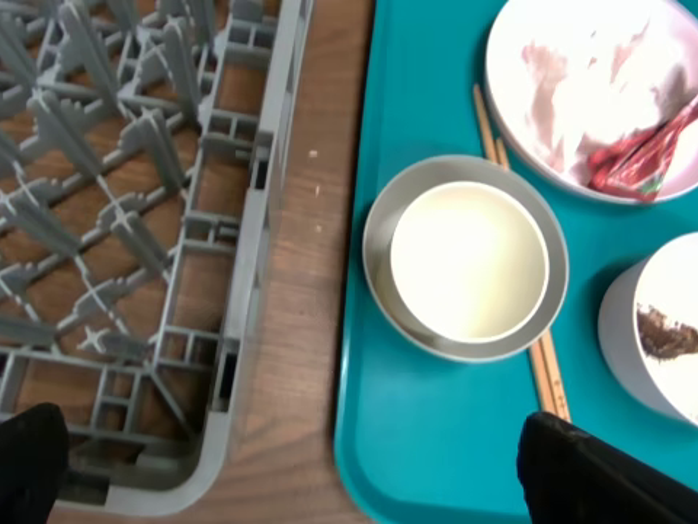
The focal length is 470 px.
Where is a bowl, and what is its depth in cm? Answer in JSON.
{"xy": [695, 281], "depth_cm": 30.8}
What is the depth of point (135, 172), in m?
0.309
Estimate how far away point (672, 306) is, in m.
0.310
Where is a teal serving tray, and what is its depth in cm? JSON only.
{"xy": [434, 412], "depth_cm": 29.2}
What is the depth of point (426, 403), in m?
0.293
